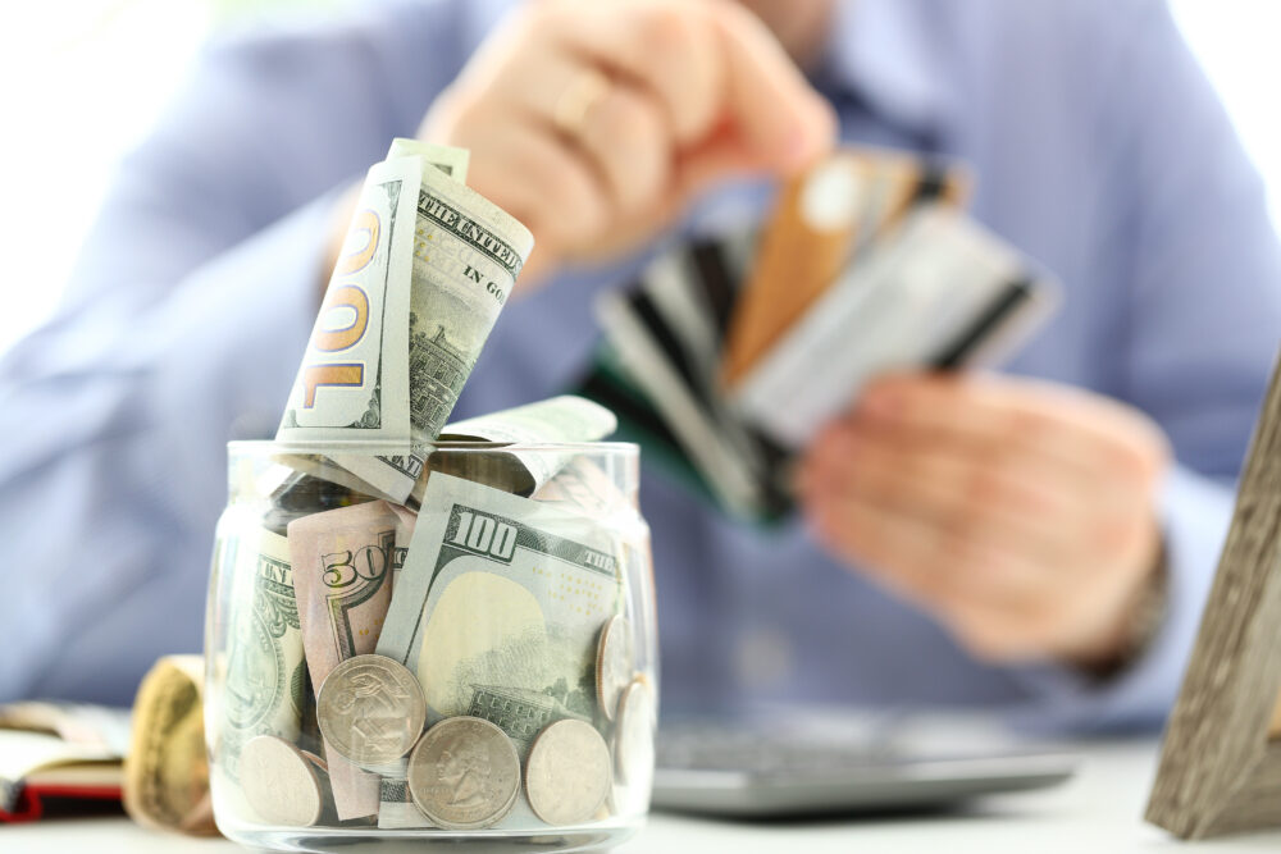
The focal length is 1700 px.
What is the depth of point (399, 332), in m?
0.375
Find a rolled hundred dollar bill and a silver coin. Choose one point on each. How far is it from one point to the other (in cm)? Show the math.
Rolled hundred dollar bill: at (402, 323), depth ≈ 37.5 cm
Silver coin: at (370, 709), depth ≈ 36.5 cm
Gap in the image plane ≈ 8.4 cm
Depth gap = 37.5 − 36.5 = 1.0 cm
Straight-line distance = √(gap in the image plane² + depth gap²) = √(8.4² + 1.0²) = 8.5 cm
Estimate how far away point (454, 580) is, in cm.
36.8
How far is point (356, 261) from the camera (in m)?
0.381
